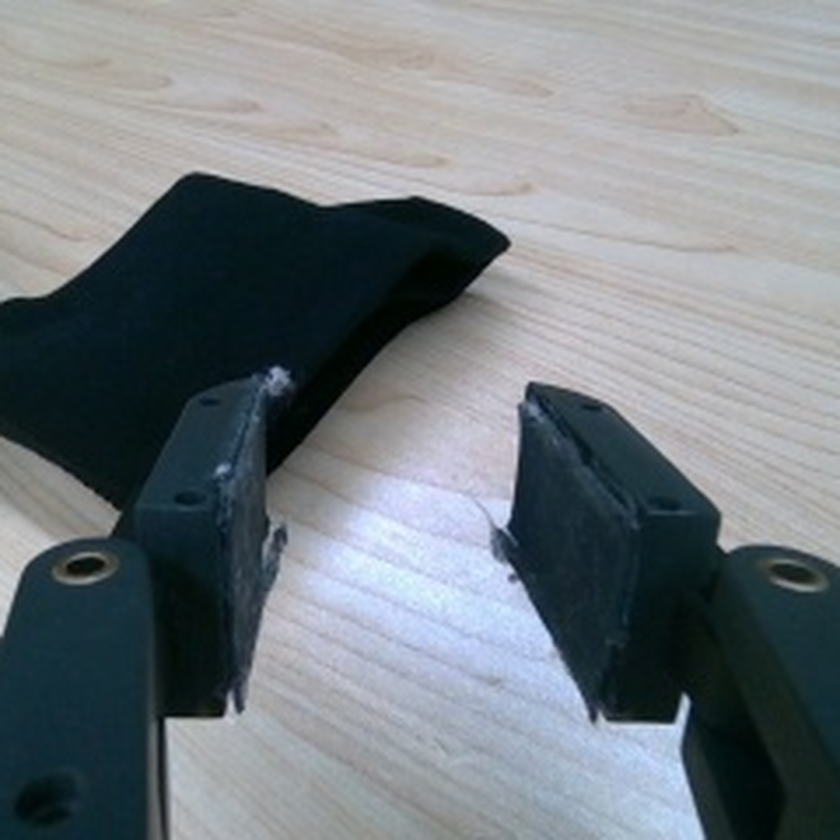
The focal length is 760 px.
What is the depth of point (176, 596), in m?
0.075
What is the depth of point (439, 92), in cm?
29.5
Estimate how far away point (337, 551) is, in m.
0.173
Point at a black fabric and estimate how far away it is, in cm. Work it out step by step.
Pixel: (253, 281)
Edges: (33, 447), (420, 201)
Span in the image = sqrt((420 - 33)^2 + (447 - 201)^2) = 459 px
True span: about 11.7 cm
Depth = focal length * true span / span in the image = 760 * 11.7 / 459 = 19.4 cm
